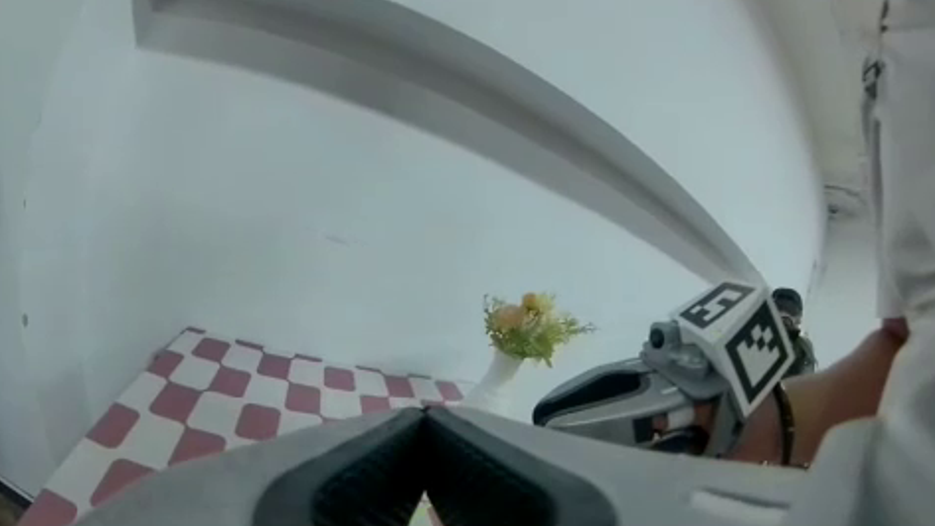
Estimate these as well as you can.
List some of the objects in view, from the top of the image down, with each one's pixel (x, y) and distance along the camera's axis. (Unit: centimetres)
- yellow flower bouquet: [532, 329], 48.8 cm
- white flower vase: [491, 394], 51.5 cm

